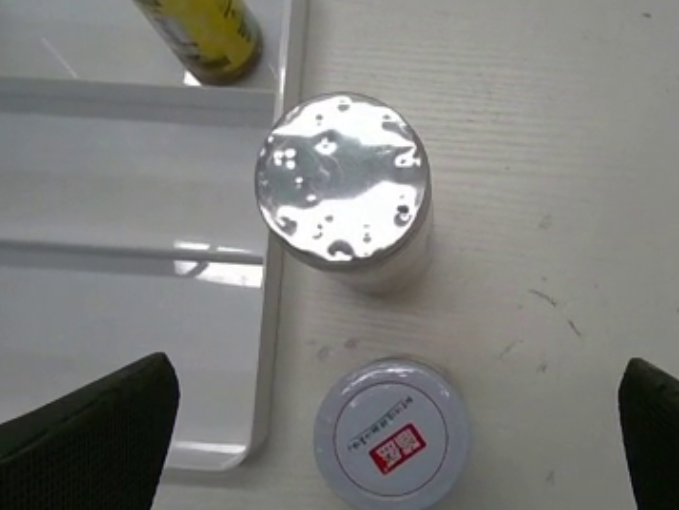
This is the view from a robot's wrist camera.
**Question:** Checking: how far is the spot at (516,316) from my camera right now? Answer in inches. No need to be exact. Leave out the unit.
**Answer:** 15

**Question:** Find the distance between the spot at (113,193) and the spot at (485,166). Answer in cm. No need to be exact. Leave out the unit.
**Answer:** 20

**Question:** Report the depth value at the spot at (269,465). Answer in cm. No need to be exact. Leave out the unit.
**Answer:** 38

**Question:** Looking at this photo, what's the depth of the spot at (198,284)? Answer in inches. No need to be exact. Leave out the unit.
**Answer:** 16

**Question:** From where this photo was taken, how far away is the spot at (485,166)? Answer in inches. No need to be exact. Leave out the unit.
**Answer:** 15

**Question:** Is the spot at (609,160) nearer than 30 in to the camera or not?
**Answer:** yep

